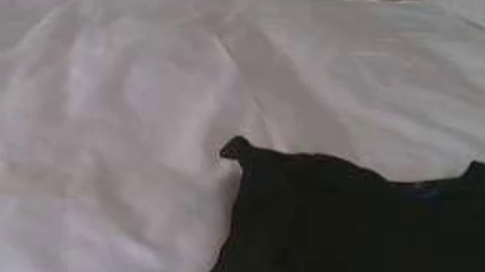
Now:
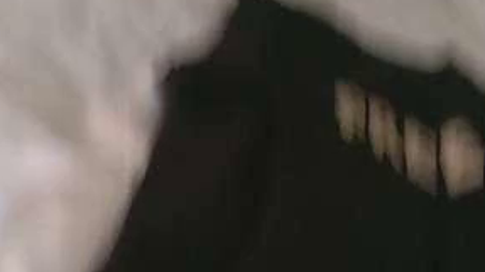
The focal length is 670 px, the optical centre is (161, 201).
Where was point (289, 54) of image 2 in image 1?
[316, 237]
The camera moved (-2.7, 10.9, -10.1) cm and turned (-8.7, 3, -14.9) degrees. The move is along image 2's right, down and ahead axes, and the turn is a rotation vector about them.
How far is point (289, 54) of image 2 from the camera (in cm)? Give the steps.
Match in image 1: (316, 237)
Lens distortion: small
With the camera's turn undone = (316, 237) rotated by (8.7, -3, 14.9) degrees = (278, 170)
Shift in y = 170 - 54 = 116 px
Pixels from centre = 170 - 201 = -31 px
Depth = (focal length * move down - pixels from centre * move ahead) / shift = (670 * 10.9 - (-31) * (-10.1)) / 116 = (7303 - 313.1) / 116 = 6989.9 / 116 = 60.3 cm
